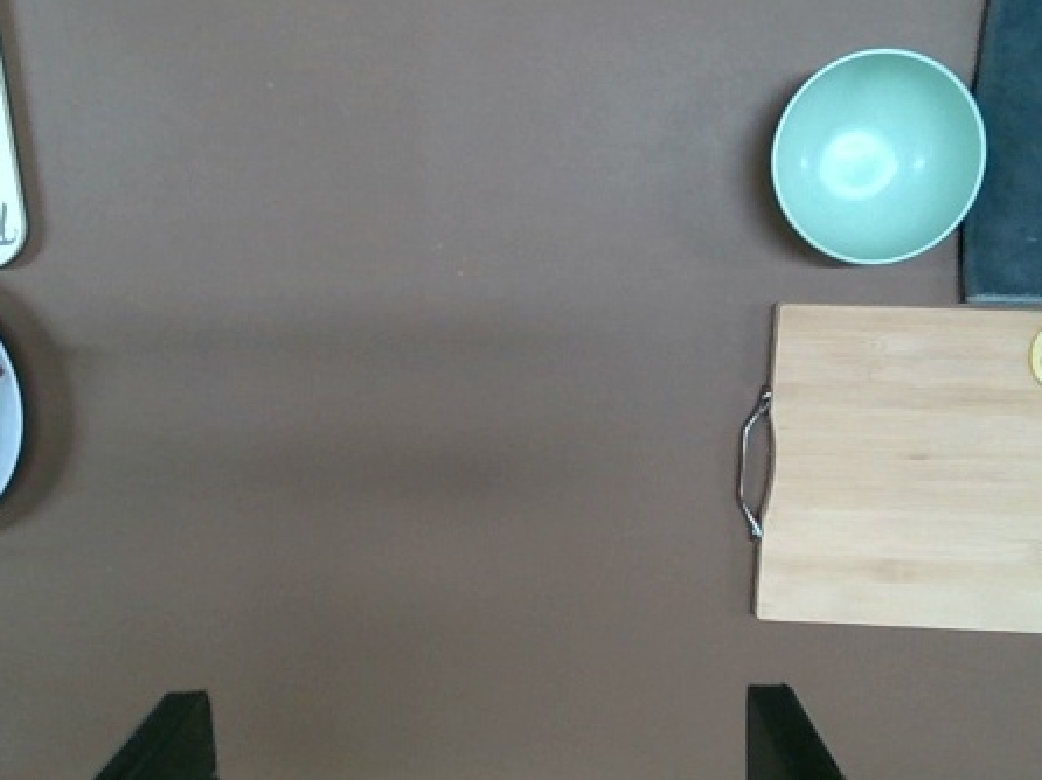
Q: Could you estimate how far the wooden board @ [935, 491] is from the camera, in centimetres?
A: 64.8 cm
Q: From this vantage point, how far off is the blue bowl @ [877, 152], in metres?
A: 0.606 m
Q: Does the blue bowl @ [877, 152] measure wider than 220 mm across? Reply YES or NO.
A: NO
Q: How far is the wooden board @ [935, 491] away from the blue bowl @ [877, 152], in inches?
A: 9.6 in
